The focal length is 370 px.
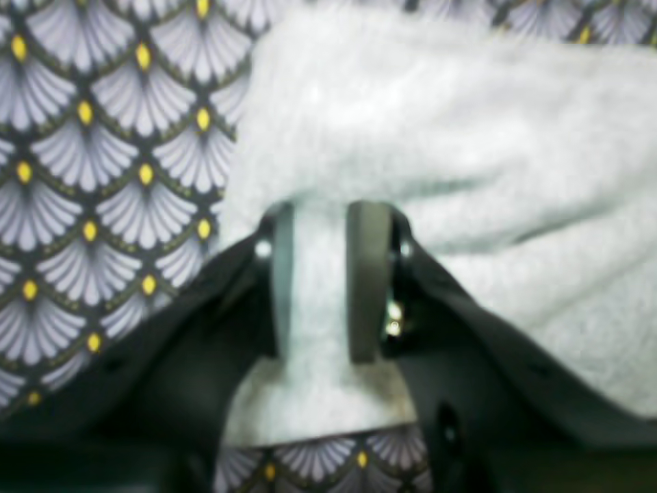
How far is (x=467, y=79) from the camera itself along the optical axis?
12.1 cm

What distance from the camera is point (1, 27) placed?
119 mm

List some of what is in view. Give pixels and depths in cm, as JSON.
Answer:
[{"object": "T-shirt", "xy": [495, 172], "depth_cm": 12.2}]

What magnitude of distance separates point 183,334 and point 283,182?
59 mm

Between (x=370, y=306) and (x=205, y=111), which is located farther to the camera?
(x=205, y=111)

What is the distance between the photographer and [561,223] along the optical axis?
13.2cm

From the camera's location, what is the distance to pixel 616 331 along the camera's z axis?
0.464 ft

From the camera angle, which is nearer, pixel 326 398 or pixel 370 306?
pixel 370 306

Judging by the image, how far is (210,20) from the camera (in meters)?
0.132

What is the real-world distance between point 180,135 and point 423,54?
87 millimetres

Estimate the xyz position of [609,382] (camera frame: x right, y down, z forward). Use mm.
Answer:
(109, 53, 143)

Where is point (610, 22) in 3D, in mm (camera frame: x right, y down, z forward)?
(119, -94, 156)

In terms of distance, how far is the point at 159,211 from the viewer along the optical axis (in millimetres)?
133

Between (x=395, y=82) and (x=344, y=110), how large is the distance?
0.76 inches

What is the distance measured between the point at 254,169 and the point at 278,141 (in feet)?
0.037

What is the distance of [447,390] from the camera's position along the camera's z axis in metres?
0.077

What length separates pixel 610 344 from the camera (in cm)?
14.2
